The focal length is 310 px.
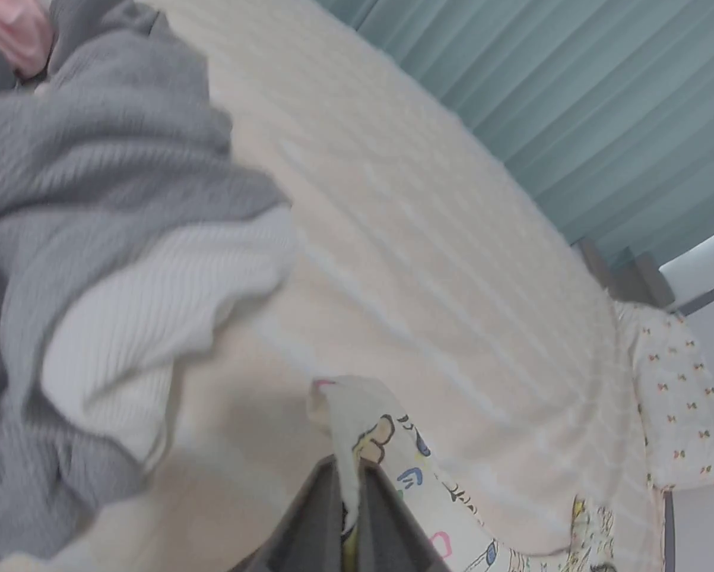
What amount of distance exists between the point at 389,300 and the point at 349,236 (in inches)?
2.56

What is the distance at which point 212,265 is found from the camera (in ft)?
0.343

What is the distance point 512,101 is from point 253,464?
1297 mm

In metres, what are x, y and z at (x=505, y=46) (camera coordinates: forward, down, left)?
(0.852, -0.832, -0.518)

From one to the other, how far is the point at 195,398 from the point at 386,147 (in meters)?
0.392

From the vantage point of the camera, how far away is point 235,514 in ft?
0.388

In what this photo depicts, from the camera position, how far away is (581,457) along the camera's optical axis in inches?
12.68

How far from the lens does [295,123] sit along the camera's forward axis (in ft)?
1.022

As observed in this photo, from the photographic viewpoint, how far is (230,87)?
28.0 centimetres

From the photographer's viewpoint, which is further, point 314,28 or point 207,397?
point 314,28

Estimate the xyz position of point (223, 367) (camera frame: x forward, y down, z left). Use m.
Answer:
(0.154, 0.044, 0.072)

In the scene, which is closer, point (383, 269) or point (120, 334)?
point (120, 334)

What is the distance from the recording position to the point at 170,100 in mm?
113

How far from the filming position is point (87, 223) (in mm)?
74

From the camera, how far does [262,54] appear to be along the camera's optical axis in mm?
362

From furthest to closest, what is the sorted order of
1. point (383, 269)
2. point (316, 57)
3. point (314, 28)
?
point (314, 28)
point (316, 57)
point (383, 269)

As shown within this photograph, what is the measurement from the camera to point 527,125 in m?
1.011

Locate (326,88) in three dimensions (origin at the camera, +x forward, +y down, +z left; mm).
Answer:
(409, -291, 43)

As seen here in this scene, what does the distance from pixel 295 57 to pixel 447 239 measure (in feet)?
1.202

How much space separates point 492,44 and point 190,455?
1.303m

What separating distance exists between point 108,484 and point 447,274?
0.328m

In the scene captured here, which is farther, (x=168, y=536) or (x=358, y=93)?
(x=358, y=93)

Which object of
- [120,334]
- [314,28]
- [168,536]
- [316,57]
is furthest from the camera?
[314,28]
